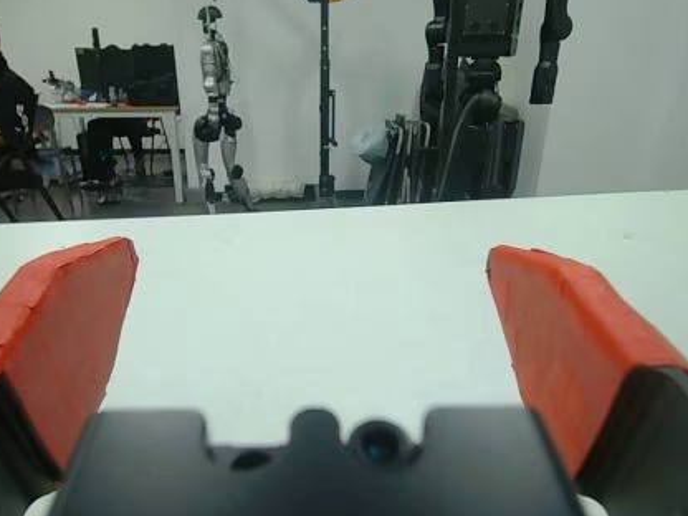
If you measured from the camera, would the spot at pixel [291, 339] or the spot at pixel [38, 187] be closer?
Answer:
The spot at pixel [291, 339].
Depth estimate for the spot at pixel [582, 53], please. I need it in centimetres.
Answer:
239.5 cm.
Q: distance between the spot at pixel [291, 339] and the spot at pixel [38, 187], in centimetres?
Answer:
253.7 cm.
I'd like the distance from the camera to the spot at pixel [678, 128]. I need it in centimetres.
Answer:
249.5 cm.
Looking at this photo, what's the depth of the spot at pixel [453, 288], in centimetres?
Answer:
41.3 cm.
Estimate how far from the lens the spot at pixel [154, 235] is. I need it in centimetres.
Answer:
52.1 cm.
